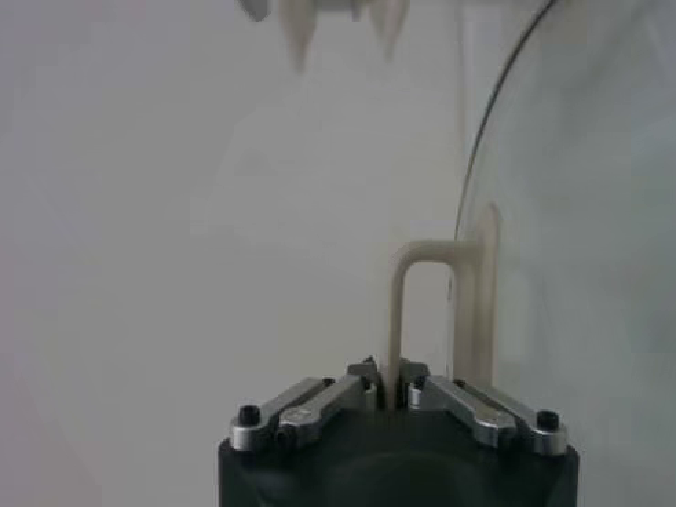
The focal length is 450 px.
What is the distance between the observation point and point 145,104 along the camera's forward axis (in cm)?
59.8

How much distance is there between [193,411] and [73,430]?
165 millimetres

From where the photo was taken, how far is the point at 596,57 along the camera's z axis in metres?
0.271

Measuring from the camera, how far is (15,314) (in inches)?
24.56

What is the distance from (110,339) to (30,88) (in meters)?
0.338

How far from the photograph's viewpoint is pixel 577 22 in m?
0.292

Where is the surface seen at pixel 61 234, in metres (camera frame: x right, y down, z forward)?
(-0.361, -0.024, 0.614)

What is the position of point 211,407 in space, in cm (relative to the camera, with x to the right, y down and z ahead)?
(-16.8, 20.5, 61.5)

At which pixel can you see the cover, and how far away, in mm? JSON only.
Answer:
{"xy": [643, 261], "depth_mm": 236}

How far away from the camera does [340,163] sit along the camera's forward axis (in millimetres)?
587

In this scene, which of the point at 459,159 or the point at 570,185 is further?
the point at 459,159

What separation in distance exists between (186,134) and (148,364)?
30.7cm

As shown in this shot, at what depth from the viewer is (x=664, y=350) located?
22.4cm

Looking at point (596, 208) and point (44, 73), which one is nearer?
point (596, 208)

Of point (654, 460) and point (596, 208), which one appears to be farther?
point (596, 208)

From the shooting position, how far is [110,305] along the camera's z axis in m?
0.616

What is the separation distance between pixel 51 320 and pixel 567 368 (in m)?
0.625

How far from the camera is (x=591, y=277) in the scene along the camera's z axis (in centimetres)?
29.0
